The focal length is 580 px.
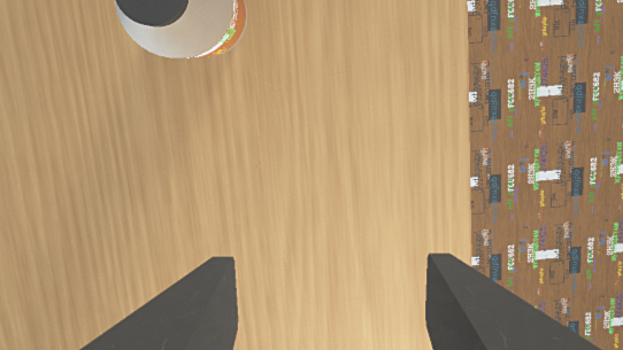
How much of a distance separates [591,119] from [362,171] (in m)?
1.152

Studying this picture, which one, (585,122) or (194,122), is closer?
(194,122)

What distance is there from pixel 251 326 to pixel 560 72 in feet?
3.814

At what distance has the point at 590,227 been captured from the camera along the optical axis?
4.746ft

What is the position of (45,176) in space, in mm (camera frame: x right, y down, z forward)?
(-198, 1, 436)

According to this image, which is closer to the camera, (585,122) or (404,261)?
(404,261)

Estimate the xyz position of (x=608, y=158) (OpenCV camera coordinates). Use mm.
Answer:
(738, -40, 1410)

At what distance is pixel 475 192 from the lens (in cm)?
141.8

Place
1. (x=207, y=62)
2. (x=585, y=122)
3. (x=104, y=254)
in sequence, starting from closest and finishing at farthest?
(x=207, y=62)
(x=104, y=254)
(x=585, y=122)

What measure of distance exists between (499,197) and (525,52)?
0.357 m

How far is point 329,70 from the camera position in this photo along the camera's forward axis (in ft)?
1.396

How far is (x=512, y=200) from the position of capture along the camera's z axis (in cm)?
142.5

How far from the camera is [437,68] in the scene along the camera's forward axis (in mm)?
428

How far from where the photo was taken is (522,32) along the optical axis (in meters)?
1.341

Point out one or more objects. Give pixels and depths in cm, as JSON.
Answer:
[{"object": "bottle", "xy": [195, 21], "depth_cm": 28.3}]

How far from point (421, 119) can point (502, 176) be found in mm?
1052

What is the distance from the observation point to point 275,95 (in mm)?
428

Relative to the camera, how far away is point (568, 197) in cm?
142.8
